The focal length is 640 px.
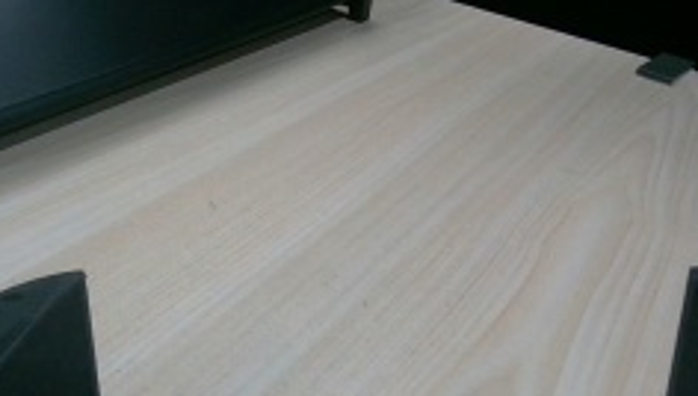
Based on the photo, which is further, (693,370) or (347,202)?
(347,202)

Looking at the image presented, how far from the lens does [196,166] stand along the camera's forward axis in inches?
9.50

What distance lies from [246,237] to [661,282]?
14.0 cm

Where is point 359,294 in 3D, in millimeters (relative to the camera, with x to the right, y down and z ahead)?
(3, 29, 191)

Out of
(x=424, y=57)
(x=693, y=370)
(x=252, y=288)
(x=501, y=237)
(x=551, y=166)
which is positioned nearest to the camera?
(x=693, y=370)

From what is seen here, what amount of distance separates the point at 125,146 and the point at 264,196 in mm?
62

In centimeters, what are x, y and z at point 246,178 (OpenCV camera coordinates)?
(-3.8, -0.7, 23.9)

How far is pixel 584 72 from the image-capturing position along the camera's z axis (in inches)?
15.19

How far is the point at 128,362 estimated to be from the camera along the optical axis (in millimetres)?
155

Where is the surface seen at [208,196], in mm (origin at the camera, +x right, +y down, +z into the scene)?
(-49, 0, 225)

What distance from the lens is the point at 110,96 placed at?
278 mm

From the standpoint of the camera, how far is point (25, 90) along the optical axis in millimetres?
262

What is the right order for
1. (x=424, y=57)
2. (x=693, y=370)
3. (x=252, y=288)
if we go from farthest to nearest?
(x=424, y=57), (x=252, y=288), (x=693, y=370)

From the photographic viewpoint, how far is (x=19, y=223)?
196 millimetres

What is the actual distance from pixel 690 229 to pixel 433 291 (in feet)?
0.391

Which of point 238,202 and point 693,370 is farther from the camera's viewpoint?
point 238,202

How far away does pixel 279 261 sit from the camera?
19.8 centimetres

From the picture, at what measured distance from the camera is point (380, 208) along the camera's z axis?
234 mm

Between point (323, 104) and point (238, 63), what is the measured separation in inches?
2.41

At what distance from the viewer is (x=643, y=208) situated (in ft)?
0.853

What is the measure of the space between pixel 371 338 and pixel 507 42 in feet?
0.958

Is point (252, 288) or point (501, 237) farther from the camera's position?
point (501, 237)

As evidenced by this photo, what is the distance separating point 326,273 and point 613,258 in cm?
10.4
